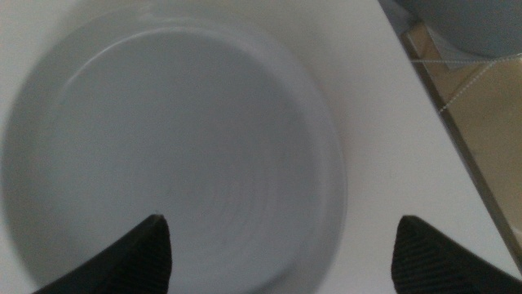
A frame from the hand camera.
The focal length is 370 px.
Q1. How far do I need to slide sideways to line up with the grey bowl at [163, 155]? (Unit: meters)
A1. Left by 0.064 m

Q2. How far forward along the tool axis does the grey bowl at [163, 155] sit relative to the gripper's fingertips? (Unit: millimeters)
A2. 99 mm

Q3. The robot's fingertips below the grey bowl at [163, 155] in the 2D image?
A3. Yes

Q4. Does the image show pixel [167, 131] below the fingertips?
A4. No

